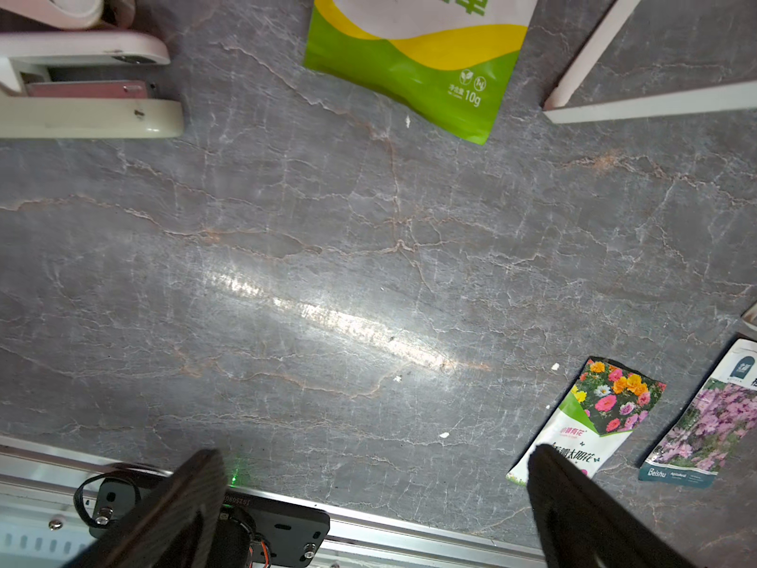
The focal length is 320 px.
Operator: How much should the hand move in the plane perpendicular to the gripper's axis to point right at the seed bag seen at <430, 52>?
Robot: 1.2in right and 4.5in up
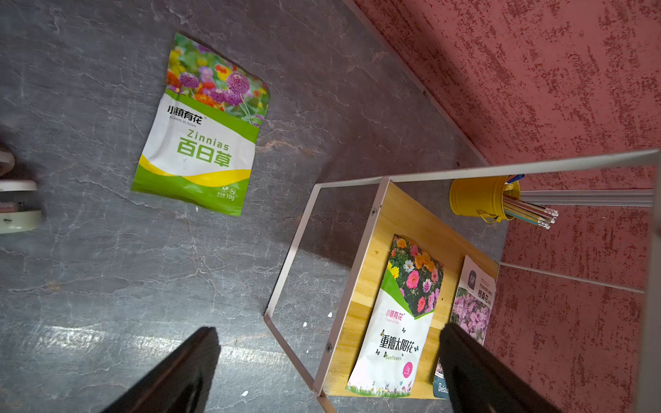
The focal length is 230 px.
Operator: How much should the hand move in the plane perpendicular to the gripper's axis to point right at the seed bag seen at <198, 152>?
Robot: 6.2in left and 0.6in up
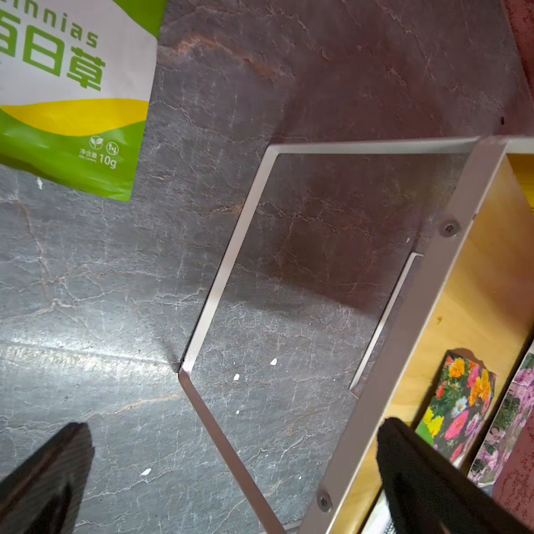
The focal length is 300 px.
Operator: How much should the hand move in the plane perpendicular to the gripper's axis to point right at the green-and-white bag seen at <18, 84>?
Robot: 4.4in left and 3.8in up
